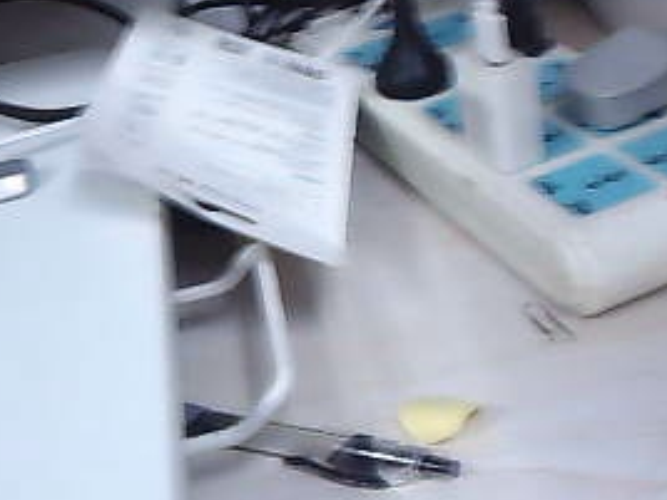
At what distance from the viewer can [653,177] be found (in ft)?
1.36

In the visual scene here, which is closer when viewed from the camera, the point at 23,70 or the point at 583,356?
the point at 583,356

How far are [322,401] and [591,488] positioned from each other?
0.10m

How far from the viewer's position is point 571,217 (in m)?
0.40

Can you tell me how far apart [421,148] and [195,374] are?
0.14 metres

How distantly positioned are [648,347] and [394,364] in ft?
0.29

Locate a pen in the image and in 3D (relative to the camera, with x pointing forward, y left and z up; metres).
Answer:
[332, 453], at (0.365, 0.000, -0.066)

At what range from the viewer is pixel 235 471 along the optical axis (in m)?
0.37

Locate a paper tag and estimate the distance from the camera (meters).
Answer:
[230,130], 0.449 meters

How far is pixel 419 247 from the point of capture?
466 mm

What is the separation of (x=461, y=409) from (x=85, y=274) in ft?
0.43

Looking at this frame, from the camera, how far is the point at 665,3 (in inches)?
20.56

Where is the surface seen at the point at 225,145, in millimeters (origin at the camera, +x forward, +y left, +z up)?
(439, 42, 41)

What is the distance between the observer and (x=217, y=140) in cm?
43.9

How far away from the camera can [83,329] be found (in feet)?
1.13

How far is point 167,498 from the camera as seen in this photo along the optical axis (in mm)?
276

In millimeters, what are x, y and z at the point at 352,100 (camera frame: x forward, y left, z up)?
(500, -8, 66)

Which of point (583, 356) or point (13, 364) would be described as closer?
point (13, 364)

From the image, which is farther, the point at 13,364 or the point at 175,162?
the point at 175,162

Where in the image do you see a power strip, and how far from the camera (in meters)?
(603, 155), 0.431 meters
